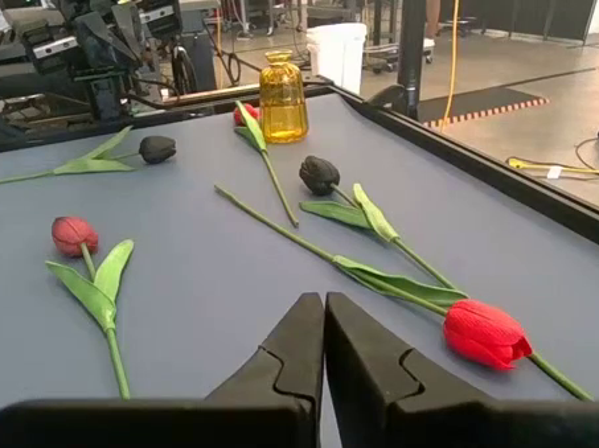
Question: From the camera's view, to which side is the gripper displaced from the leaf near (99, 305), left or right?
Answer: right

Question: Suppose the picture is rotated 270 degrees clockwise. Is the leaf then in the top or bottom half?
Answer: bottom

